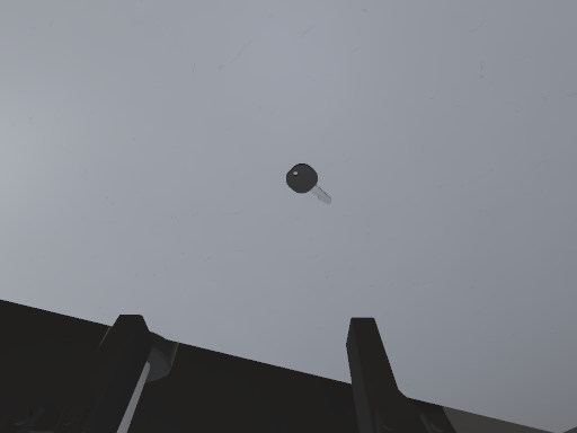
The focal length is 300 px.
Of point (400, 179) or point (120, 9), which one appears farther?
point (400, 179)

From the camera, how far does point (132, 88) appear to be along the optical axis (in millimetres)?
212

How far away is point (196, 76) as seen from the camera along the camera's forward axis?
0.682ft

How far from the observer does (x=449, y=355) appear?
0.411 m

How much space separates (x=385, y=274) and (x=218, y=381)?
18.15 inches

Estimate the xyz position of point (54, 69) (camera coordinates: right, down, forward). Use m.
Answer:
(-0.157, -0.099, 0.204)

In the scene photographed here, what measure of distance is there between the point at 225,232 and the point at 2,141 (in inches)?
7.21

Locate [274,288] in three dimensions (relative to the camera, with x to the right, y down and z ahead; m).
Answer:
(-0.015, 0.078, 0.329)

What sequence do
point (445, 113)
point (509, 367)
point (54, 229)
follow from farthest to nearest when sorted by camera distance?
point (509, 367), point (54, 229), point (445, 113)

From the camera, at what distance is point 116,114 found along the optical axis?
0.222 metres

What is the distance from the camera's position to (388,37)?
197 millimetres

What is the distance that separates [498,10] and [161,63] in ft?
0.717

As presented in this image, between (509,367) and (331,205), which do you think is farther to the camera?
(509,367)

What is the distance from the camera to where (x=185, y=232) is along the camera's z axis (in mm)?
284

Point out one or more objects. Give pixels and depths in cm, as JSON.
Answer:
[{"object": "key", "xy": [305, 182], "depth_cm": 25.3}]

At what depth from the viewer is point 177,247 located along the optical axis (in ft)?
0.966

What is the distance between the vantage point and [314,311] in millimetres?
353

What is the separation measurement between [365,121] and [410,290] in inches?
7.96
